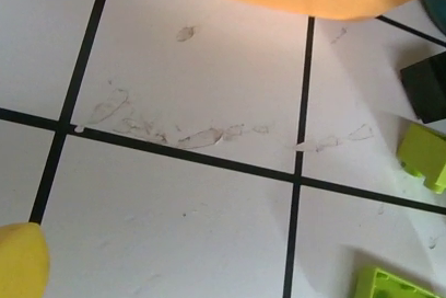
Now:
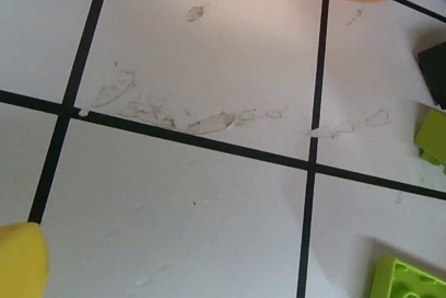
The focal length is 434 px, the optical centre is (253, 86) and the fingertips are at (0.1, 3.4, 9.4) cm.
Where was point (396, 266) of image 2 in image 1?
[377, 275]
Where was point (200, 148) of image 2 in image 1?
[190, 162]
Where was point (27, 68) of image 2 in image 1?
[26, 87]
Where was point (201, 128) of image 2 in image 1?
[191, 143]
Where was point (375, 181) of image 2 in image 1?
[358, 193]
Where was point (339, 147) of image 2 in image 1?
[323, 160]
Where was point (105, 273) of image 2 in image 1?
[99, 281]
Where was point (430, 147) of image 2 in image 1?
[411, 160]
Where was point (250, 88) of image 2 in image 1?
[239, 104]
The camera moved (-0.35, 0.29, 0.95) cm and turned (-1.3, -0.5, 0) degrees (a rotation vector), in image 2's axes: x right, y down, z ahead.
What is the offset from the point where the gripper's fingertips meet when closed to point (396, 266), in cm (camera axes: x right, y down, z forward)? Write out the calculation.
Match in image 1: (377, 275)
Lens distortion: small
Corrected for the turn = (377, 275) rotated by (1.3, 0.5, 0) degrees = (380, 264)
Shift in x = 380 - 396 = -16 px
Pixels from centre = 380 - 253 = 127 px
Depth = (focal length * move right - pixels from centre * move ahead) / shift = (434 * (-0.35) - 127 * 0.95) / (-16) = (-151.9 - 120.65) / (-16) = -272.55 / (-16) = 17.0 cm
Right of the camera = (x - centre x) * depth / focal length = (396 - 253) * 17.0 / 434 = 5.6 cm
Down from the camera = (y - centre y) * depth / focal length = (266 - 86) * 17.0 / 434 = 7.1 cm
Offset = (right, down, depth) - fingertips = (5.6, 7.1, 17.0) - (0.1, 3.4, 9.4) = (5.5, 3.7, 7.6) cm
Between the fingers? no
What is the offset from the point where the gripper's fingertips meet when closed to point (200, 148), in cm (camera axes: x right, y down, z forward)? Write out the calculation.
Match in image 1: (190, 162)
Lens distortion: small
Corrected for the turn = (190, 162) rotated by (1.3, 0.5, 0) degrees = (194, 152)
Shift in x = 194 - 200 = -6 px, too small to triangulate
Depth: about 16.5 cm
Right of the camera = (x - centre x) * depth / focal length = (200 - 253) * 16.5 / 434 = -2.0 cm
Down from the camera = (y - centre y) * depth / focal length = (148 - 86) * 16.5 / 434 = 2.4 cm
Offset = (right, down, depth) - fingertips = (-2.0, 2.4, 16.5) - (0.1, 3.4, 9.4) = (-2.1, -1.0, 7.1) cm
Between the fingers? no
